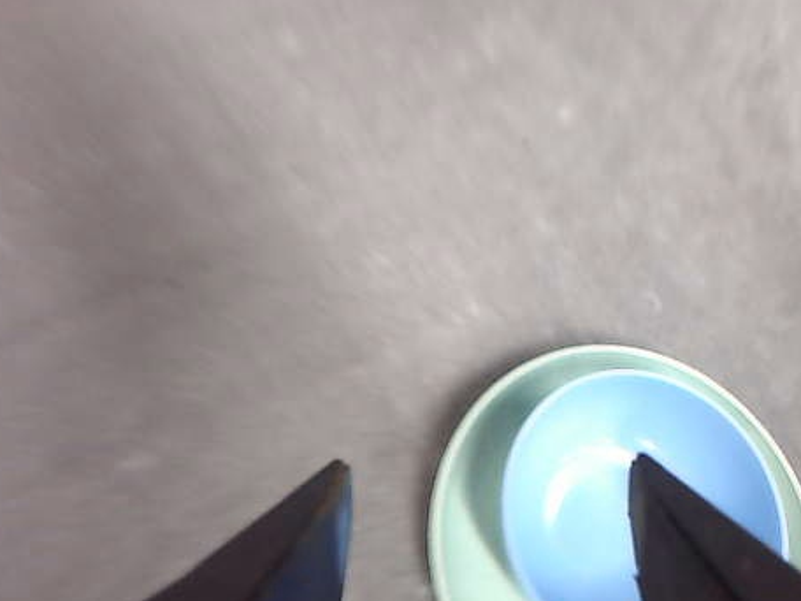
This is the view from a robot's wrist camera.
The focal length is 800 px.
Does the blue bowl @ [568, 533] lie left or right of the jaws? Right, no doubt.
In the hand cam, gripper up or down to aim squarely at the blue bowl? Shift down.
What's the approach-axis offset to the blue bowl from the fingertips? 229 mm from the fingertips.
